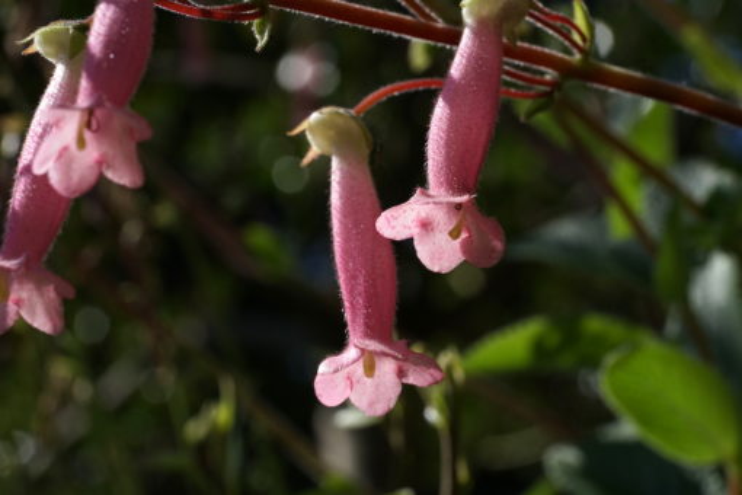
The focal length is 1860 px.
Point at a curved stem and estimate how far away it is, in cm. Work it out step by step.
Pixel: (605, 182)
Edge pixels: (555, 112), (655, 252)
Apparent span = sqrt((655 - 555)^2 + (252 - 112)^2) = 172 px
Physical span: about 2.4 cm
Depth = focal length * physical span / apparent span = 1860 * 2.4 / 172 = 26.0 cm
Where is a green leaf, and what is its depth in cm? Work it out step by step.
Pixel: (550, 344)
Edge pixels: (463, 360), (646, 329)
Apparent span = sqrt((646 - 463)^2 + (360 - 329)^2) = 186 px
Physical span: about 2.5 cm
Depth = focal length * physical span / apparent span = 1860 * 2.5 / 186 = 25.0 cm
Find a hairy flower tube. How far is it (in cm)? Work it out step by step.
Pixel: (361, 277)
Edge pixels: (338, 108), (381, 414)
Apparent span = sqrt((381 - 338)^2 + (414 - 108)^2) = 309 px
Physical span: about 3.0 cm
Depth = focal length * physical span / apparent span = 1860 * 3.0 / 309 = 18.1 cm
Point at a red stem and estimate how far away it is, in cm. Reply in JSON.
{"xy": [395, 92], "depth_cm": 18.5}
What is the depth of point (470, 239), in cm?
17.5
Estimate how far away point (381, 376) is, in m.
0.180
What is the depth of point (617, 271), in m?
0.268
